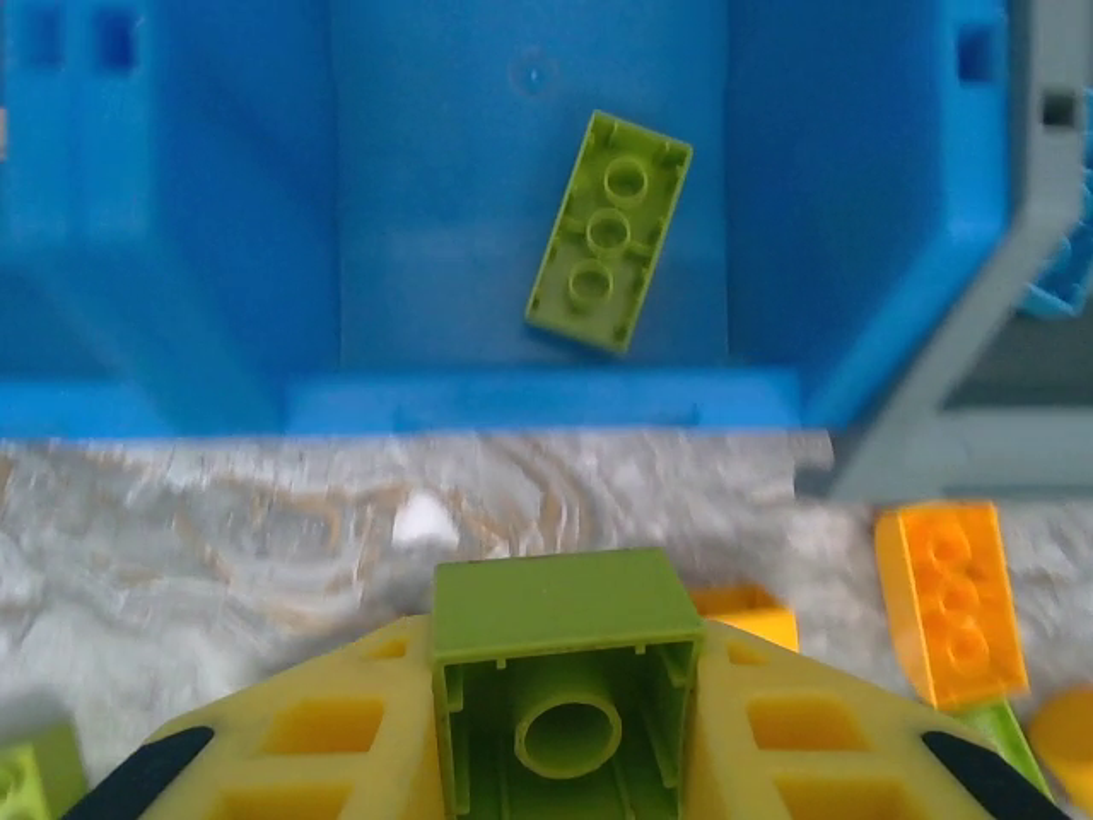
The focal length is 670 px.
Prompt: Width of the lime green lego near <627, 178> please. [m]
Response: Maybe 0.031 meters.

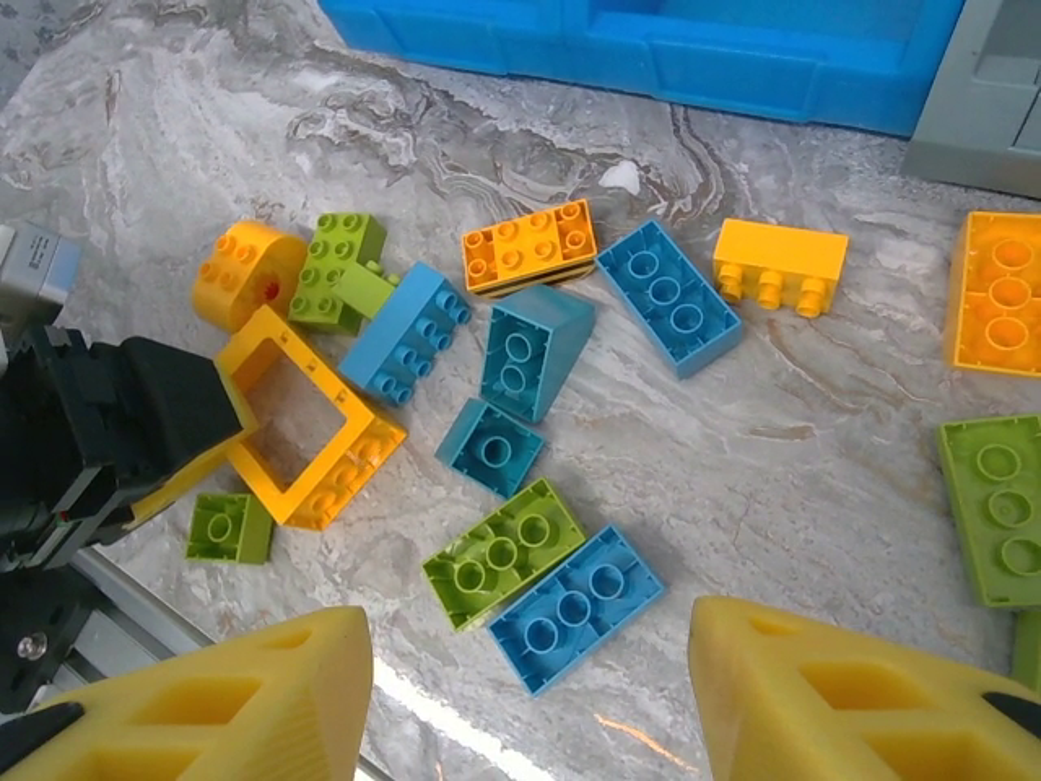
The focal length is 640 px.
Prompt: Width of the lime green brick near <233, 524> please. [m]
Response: Maybe 0.038 meters.

